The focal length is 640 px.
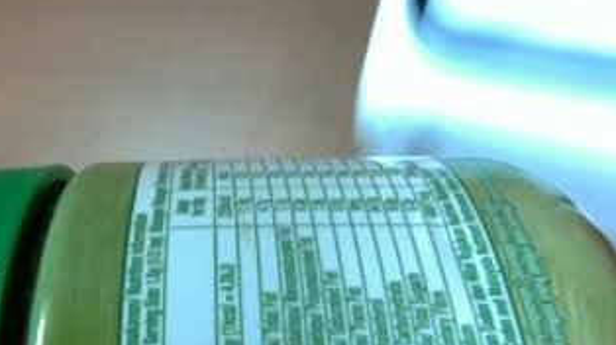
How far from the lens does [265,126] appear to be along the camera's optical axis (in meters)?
0.257

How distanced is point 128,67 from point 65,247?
23.3cm

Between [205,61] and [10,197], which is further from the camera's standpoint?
[205,61]

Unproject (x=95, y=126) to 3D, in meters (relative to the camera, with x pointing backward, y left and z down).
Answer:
(-0.286, 0.098, -0.021)

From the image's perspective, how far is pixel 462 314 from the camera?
0.069 metres

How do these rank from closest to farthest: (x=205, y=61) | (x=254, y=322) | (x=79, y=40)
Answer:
(x=254, y=322) < (x=205, y=61) < (x=79, y=40)

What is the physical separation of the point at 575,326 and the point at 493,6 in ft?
0.373

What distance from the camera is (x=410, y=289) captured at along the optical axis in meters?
0.071

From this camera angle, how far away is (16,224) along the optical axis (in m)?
0.073

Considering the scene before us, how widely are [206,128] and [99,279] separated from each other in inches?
7.94

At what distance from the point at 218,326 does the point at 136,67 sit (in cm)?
24.3

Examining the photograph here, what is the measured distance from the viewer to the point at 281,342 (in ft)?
0.212

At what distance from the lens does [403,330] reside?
0.067 meters

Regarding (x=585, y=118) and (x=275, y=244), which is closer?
(x=275, y=244)

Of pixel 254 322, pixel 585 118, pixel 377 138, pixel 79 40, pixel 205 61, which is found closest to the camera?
pixel 254 322

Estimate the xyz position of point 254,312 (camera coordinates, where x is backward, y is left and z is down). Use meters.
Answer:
(-0.066, 0.006, 0.015)

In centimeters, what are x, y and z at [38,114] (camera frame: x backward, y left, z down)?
(-30.0, 13.2, -2.8)

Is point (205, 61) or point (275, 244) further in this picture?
point (205, 61)

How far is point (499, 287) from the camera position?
0.236 feet

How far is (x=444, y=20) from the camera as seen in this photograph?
172 mm

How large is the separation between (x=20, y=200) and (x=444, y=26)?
0.413 feet

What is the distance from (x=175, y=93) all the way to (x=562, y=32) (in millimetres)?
165

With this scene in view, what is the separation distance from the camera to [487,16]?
0.550 ft
